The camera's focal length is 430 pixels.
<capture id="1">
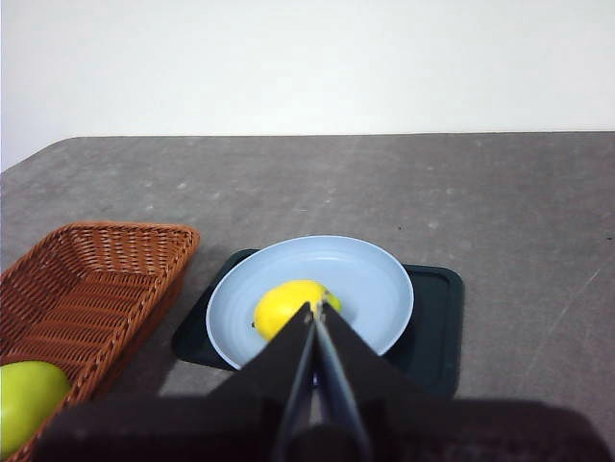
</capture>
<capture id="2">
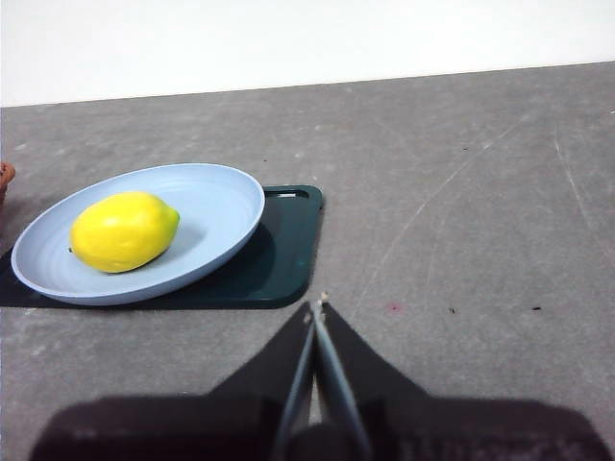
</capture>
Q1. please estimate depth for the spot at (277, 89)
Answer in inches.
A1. Around 28.7 inches.

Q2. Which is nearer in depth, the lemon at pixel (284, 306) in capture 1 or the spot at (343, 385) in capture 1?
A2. I'd say the spot at (343, 385) in capture 1.

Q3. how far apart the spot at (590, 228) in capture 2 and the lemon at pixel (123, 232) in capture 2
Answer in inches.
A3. Around 13.9 inches, point to point.

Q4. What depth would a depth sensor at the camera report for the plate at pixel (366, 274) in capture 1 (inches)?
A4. Roughly 17.7 inches from the viewpoint.

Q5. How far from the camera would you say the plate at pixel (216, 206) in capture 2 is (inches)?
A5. I'd say 15.6 inches.

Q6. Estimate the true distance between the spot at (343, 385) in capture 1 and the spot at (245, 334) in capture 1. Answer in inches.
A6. Around 13.4 inches, point to point.

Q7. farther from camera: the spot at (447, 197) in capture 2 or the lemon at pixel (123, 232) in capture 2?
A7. My answer is the spot at (447, 197) in capture 2.

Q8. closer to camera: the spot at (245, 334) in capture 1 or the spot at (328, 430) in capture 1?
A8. It's the spot at (328, 430) in capture 1.

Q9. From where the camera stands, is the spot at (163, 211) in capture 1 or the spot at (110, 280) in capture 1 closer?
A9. Should be the spot at (110, 280) in capture 1.

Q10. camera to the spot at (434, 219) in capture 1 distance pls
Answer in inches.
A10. Its depth is about 21.4 inches.

